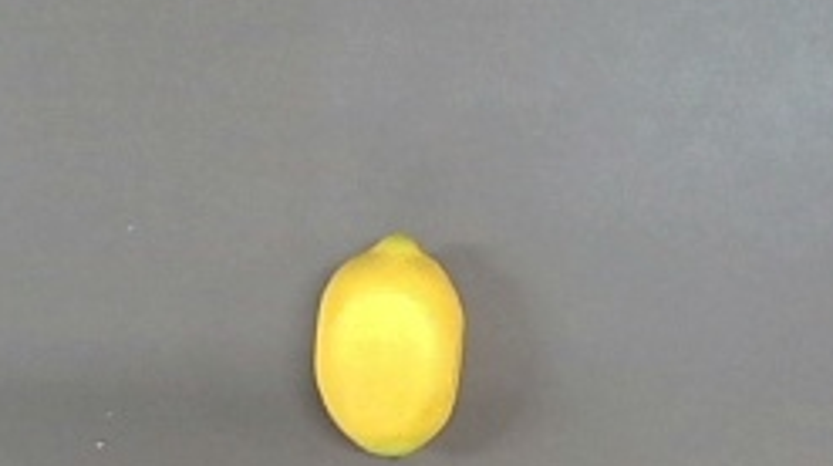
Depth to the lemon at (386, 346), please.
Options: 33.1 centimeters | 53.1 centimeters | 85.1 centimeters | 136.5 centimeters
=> 53.1 centimeters
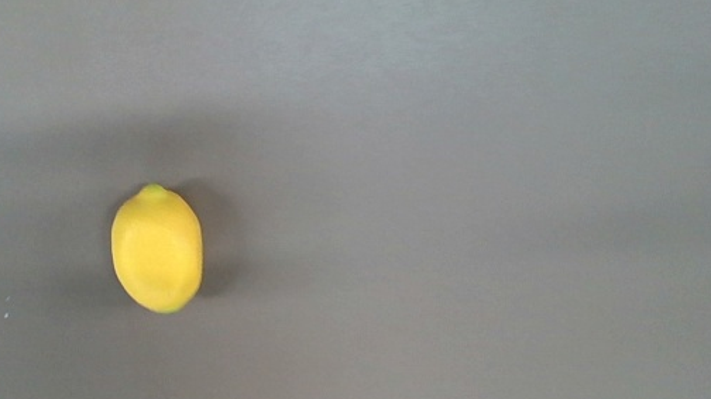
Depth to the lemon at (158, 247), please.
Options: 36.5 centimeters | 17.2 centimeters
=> 36.5 centimeters
